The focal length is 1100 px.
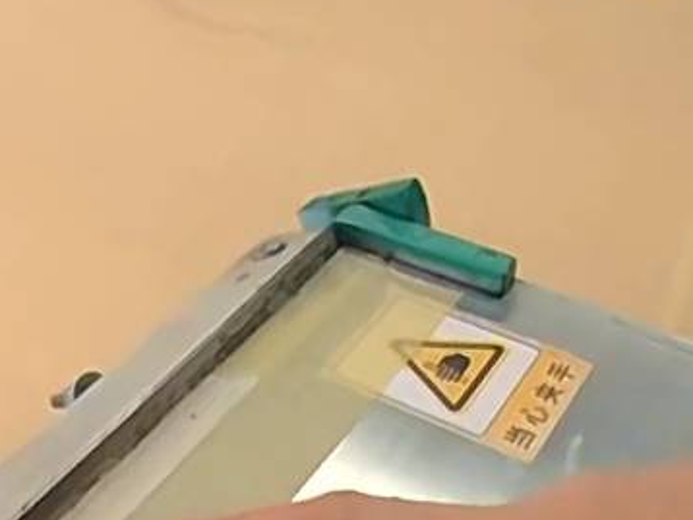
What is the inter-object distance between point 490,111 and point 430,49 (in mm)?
73

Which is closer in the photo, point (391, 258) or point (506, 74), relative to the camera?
point (391, 258)

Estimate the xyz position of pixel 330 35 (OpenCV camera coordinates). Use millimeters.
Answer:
(-14, -194, 946)

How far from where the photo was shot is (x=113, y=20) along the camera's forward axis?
1020 mm

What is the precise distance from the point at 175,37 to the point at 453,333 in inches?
25.42

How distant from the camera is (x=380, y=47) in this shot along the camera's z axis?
3.081 ft

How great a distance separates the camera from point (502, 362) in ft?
1.38

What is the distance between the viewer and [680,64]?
0.88 metres

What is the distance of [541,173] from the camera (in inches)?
33.57

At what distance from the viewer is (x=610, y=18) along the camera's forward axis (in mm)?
953

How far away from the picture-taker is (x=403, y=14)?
931mm

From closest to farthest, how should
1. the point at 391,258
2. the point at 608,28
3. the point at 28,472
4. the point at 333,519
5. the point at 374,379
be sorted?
the point at 333,519 → the point at 28,472 → the point at 374,379 → the point at 391,258 → the point at 608,28

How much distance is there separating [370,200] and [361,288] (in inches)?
1.87

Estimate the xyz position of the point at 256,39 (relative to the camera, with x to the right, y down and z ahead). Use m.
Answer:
(-0.079, -0.195, 0.970)

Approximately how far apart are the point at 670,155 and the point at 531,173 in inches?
4.30

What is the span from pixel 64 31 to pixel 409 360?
69.9 centimetres

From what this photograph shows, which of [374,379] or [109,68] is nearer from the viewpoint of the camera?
[374,379]

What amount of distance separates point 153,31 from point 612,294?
0.48 m

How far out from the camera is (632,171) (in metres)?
0.85

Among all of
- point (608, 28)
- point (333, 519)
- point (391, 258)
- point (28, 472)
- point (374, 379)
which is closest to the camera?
point (333, 519)

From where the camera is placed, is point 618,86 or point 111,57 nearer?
point 618,86

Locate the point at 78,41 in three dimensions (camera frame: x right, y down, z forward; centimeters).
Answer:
(-24.3, -20.0, 101.3)

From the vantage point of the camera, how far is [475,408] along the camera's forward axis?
0.40 metres
